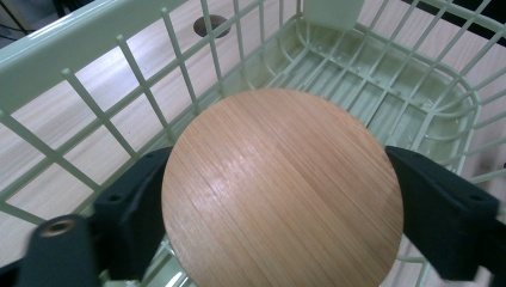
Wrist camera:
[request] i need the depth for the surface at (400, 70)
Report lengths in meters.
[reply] 0.26 meters
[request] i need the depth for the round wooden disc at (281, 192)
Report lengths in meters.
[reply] 0.07 meters
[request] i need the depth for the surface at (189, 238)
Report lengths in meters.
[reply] 0.06 meters
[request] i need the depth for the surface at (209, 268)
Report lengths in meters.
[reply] 0.06 meters
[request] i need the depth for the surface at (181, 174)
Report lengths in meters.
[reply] 0.07 meters
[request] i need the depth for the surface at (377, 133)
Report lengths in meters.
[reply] 0.25 meters
